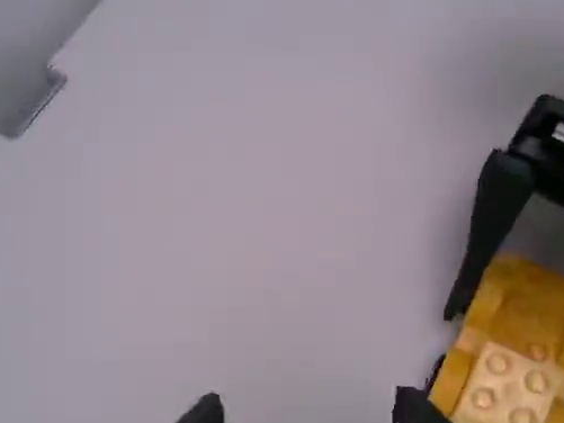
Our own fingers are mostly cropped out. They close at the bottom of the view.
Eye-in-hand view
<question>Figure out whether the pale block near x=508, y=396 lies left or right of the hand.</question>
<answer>right</answer>
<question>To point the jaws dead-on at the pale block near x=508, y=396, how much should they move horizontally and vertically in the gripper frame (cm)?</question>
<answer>8.1 cm right, 5.9 cm down</answer>
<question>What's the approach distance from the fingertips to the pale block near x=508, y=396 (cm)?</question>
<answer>6.6 cm</answer>
